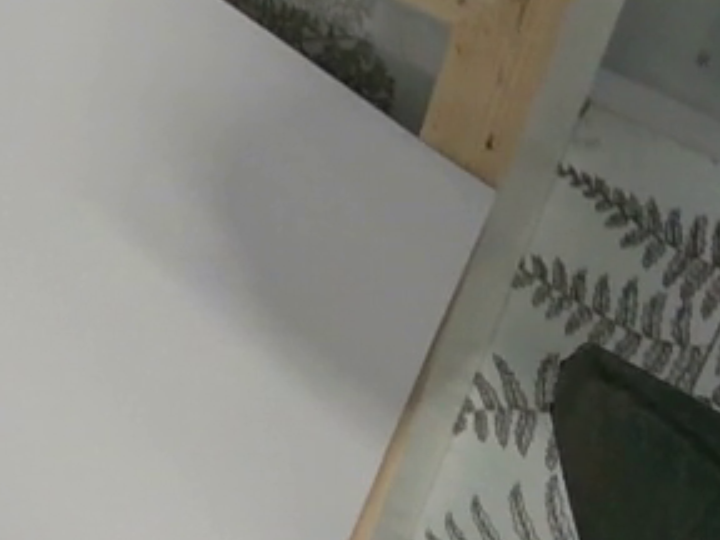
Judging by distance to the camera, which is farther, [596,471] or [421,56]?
[421,56]

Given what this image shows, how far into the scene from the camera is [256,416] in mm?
232

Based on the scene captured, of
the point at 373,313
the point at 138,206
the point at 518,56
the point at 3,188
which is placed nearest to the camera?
the point at 518,56

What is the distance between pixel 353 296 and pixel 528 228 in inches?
1.58

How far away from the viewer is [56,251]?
0.841ft

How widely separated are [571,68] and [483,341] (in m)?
0.052

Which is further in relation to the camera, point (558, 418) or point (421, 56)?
point (421, 56)

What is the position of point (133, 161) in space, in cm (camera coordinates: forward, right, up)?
(23.0, -4.9, 2.4)

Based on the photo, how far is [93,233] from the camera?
24.5cm

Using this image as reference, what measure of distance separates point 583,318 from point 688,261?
0.021m

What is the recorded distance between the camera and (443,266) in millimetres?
189

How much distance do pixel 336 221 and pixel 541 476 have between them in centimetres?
5.8

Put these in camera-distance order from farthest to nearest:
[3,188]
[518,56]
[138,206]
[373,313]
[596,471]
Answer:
[3,188]
[138,206]
[373,313]
[518,56]
[596,471]

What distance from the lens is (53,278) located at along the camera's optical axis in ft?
0.855

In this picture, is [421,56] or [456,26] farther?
[421,56]

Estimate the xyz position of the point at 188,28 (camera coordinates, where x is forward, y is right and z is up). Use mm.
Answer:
(208, -34, 47)

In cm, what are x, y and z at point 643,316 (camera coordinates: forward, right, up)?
(17.5, 4.4, -0.7)

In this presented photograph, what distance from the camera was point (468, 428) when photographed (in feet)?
0.661

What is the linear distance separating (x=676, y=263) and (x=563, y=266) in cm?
1.9

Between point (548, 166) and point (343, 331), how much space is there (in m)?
0.056

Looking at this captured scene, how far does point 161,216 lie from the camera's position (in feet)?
0.757

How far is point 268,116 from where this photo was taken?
203 mm

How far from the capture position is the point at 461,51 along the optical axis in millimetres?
159
